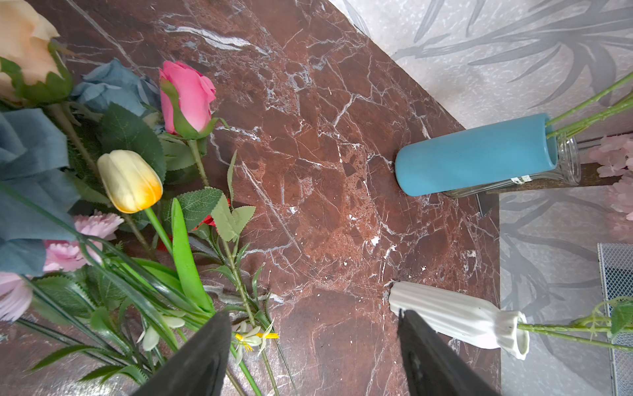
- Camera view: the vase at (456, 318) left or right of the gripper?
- right
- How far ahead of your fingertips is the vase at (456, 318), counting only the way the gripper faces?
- 0.141 m
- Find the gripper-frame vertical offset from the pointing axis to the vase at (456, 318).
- down by 0.194 m
